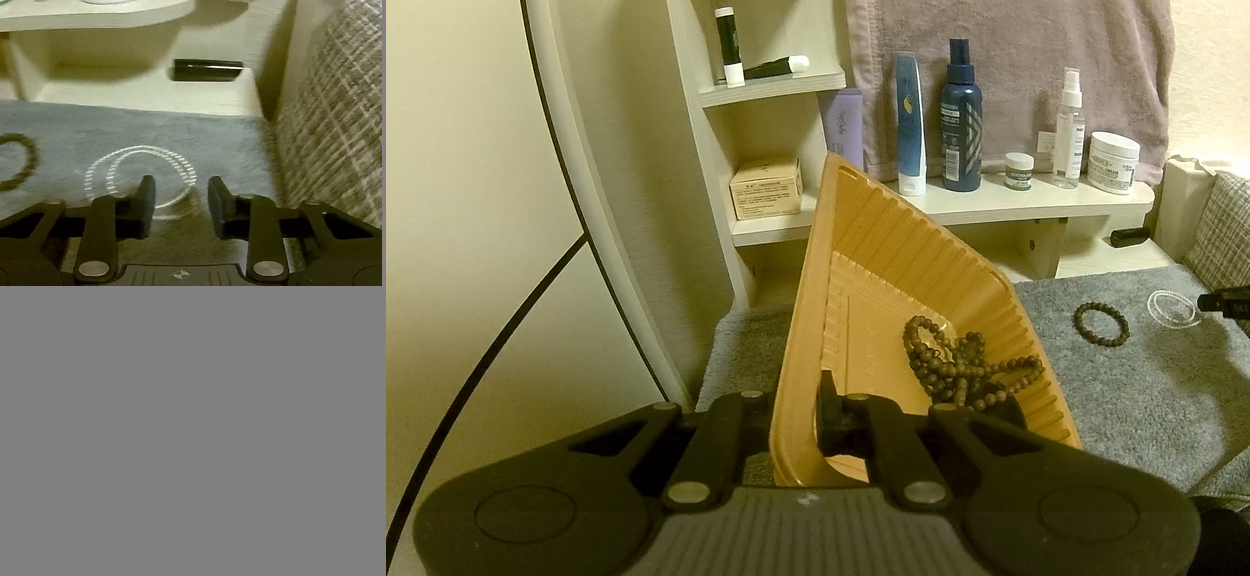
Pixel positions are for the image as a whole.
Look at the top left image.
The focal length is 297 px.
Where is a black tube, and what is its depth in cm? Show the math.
Position in the image: (207, 69)
Edges: (171, 70), (242, 70)
Size in pixels = 242 - 171 = 71 px
Actual size ~ 7.9 cm
Depth = focal length * actual size / size in pixels = 297 * 7.9 / 71 = 33.0 cm
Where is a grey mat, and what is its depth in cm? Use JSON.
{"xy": [86, 123], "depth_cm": 25.6}
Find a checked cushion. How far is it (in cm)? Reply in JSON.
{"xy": [380, 107], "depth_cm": 12.8}
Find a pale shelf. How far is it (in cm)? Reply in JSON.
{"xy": [54, 16], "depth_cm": 21.9}
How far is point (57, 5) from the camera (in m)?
0.236
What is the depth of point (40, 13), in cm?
22.3
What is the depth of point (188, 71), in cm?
32.8
